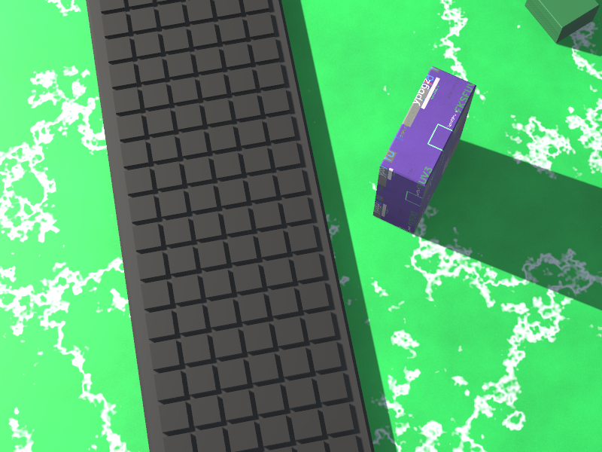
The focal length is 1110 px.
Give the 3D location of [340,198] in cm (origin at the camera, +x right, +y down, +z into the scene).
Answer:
(2.5, -1.8, 71.8)

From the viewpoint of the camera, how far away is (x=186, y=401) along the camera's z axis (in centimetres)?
66.2

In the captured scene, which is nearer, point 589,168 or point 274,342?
point 274,342

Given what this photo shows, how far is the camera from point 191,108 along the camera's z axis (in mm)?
722

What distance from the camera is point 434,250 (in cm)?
70.6

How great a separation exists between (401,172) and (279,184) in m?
0.101

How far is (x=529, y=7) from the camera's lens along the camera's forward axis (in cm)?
75.7

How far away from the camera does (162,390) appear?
2.171 feet

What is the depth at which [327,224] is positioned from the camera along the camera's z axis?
2.338ft

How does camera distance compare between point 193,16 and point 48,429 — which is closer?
point 48,429

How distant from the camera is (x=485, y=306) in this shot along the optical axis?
0.694m

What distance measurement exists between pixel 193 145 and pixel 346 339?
159mm

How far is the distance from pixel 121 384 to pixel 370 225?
0.185 m

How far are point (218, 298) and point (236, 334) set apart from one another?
0.026 m

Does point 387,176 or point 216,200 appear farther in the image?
point 216,200

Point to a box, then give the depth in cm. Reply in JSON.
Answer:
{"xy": [422, 149], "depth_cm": 63.6}

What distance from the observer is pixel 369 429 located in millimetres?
657

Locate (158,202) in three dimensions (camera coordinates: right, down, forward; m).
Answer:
(-0.090, -0.015, 0.704)
